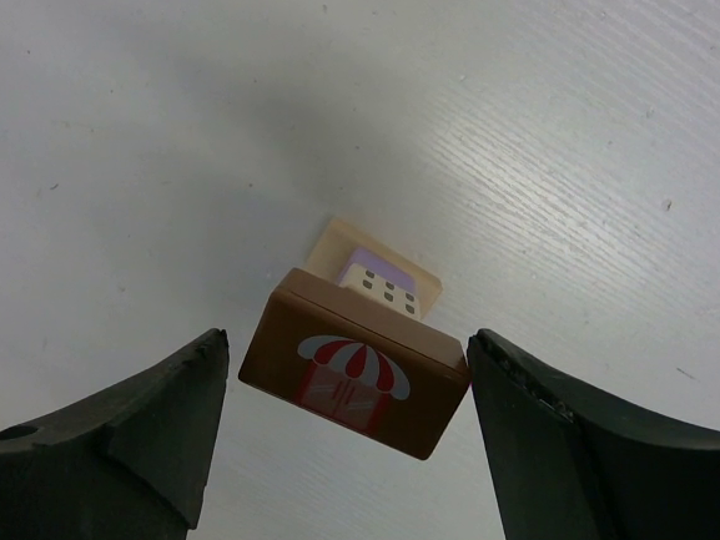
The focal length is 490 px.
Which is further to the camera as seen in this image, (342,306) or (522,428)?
(342,306)

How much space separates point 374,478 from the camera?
0.261m

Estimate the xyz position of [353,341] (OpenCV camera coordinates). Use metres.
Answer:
(-0.002, 0.019, 0.133)

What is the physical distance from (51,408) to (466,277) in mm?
233

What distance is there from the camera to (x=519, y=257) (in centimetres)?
22.6

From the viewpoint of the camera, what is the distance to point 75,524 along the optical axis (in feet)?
0.219

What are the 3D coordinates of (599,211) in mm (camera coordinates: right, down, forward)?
(106, -26, 218)

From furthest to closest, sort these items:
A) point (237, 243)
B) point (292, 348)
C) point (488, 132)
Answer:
point (237, 243) → point (488, 132) → point (292, 348)

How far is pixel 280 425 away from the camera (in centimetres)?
25.7

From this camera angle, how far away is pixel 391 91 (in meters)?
0.212

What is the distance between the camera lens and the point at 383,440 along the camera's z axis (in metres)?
0.140

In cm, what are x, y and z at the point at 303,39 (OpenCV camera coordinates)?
(-2.4, -10.0, 20.9)

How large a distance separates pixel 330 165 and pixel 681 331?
0.181 m

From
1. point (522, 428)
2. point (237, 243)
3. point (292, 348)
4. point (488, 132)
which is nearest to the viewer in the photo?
point (522, 428)

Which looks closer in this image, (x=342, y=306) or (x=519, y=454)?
(x=519, y=454)

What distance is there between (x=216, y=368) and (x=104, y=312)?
0.148 meters

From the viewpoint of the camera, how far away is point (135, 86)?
0.219 meters

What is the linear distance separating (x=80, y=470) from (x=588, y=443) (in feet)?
0.244

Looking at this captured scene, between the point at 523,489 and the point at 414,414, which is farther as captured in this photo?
the point at 414,414

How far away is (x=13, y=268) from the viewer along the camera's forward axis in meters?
0.247

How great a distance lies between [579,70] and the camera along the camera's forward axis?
20.4 cm

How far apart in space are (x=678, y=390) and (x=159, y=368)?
23.8 centimetres

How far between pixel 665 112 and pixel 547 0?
0.226 feet
